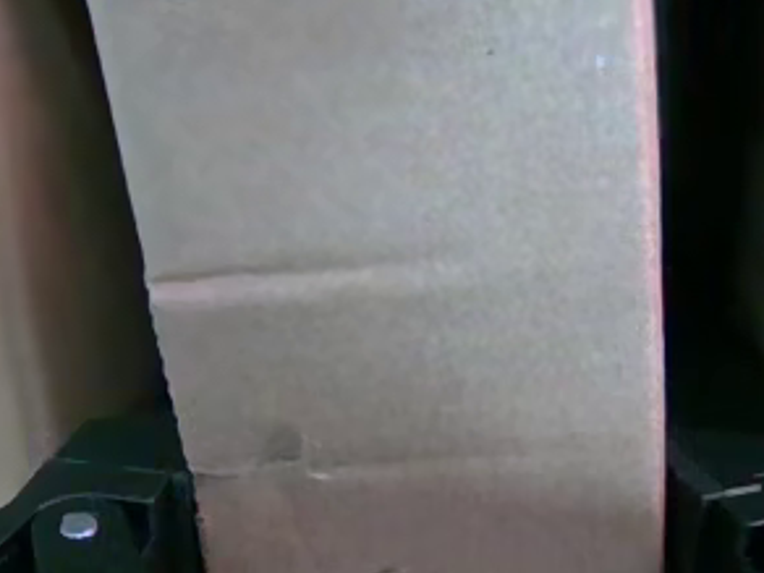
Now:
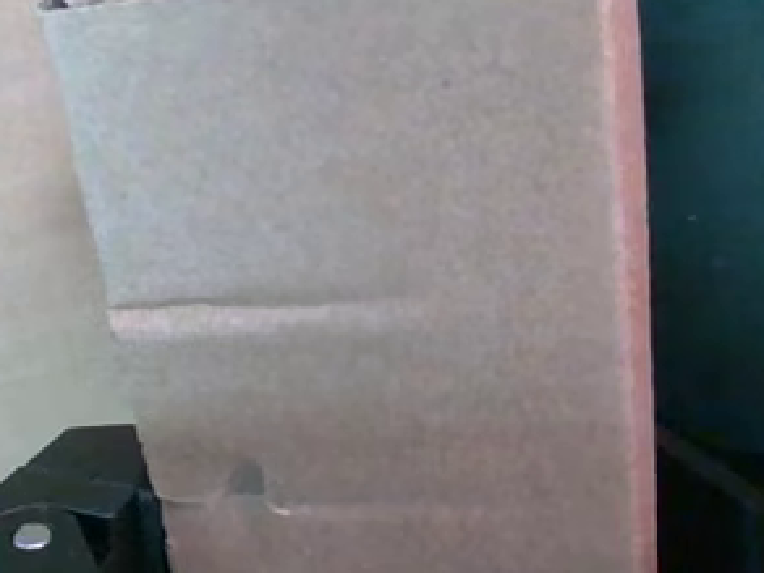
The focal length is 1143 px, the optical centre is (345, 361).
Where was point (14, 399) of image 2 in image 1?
out of view
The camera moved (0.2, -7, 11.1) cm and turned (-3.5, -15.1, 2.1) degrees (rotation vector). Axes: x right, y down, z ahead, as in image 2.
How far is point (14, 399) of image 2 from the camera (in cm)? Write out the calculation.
Same point in image 1: out of view, so can't triangulate
Estimated depth ≈ 23.4 cm
